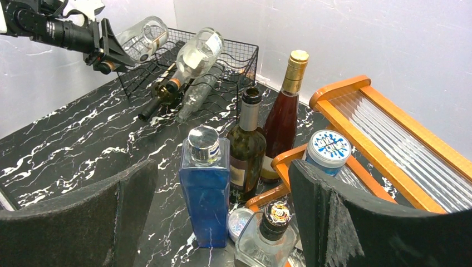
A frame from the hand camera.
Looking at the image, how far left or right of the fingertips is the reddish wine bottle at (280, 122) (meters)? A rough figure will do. 0.09 meters right
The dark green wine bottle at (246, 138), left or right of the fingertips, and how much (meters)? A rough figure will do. 0.03 meters right
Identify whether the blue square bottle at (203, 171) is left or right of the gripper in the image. Left
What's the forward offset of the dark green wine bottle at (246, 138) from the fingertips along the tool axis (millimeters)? 170 millimeters
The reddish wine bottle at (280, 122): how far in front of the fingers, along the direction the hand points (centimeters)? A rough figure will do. 22 centimeters
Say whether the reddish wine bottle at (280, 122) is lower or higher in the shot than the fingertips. Higher
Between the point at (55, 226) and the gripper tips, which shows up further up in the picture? The gripper tips
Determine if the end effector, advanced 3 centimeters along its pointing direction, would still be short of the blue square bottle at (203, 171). Yes
